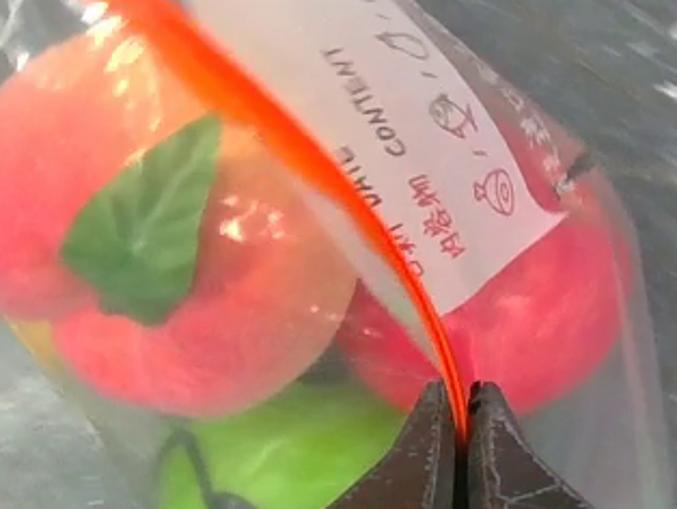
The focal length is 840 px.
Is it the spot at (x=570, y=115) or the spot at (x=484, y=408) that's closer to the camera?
the spot at (x=484, y=408)

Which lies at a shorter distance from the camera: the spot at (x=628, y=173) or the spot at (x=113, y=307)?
the spot at (x=113, y=307)

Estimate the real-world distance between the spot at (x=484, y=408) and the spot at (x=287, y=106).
5.8 cm

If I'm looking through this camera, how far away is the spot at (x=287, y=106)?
14.2 cm

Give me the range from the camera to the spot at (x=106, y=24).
14.7 cm

